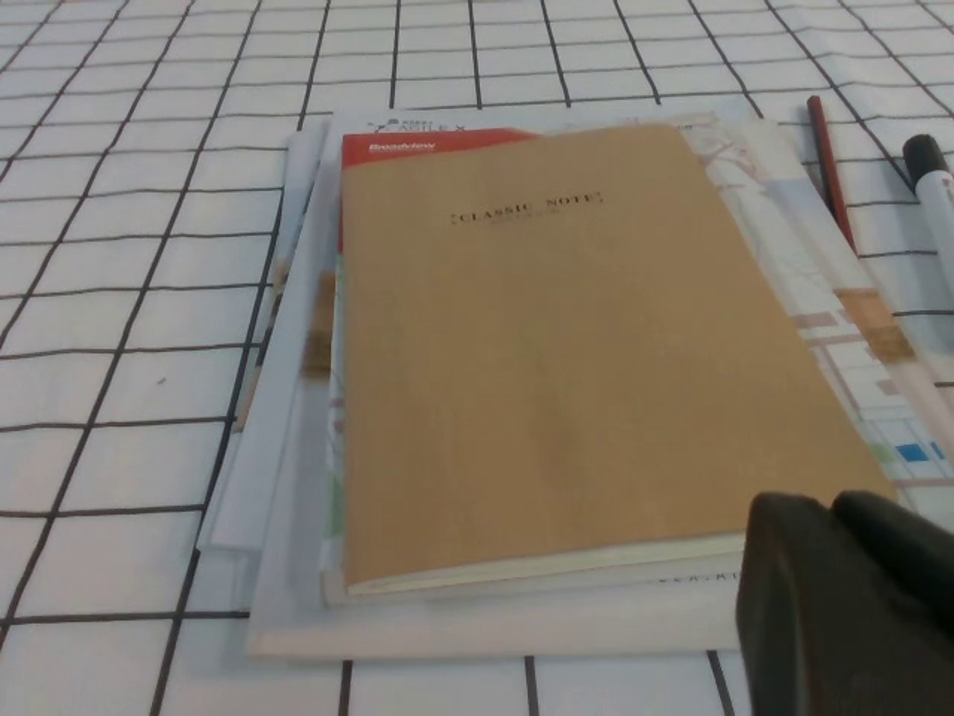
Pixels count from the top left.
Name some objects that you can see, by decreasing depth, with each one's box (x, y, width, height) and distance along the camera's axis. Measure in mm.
white marker: [903, 134, 51, 158]; 405 mm
dark red pencil: [806, 95, 50, 156]; 404 mm
red book: [341, 128, 194, 44]; 398 mm
brown notebook: [343, 125, 550, 469]; 280 mm
white paper sheet: [201, 124, 125, 428]; 271 mm
white paper sheet: [249, 386, 487, 273]; 245 mm

